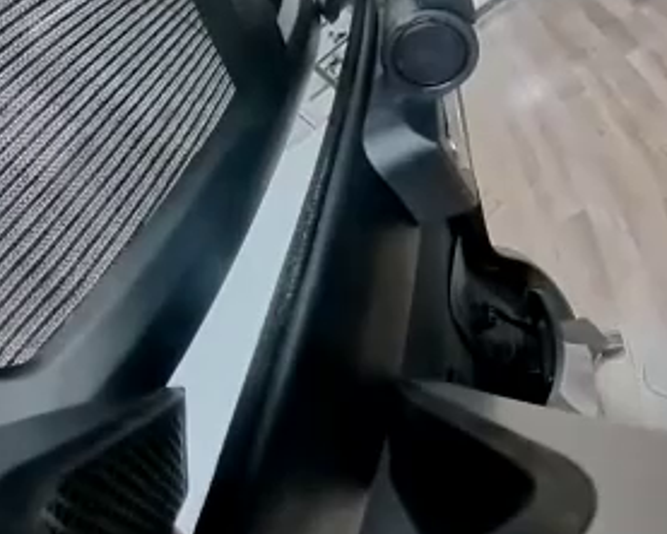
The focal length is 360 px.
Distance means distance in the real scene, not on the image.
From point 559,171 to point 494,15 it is 113 centimetres.
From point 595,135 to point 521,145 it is 25 centimetres.
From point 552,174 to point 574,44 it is 62 centimetres.
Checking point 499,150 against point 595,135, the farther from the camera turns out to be point 499,150.
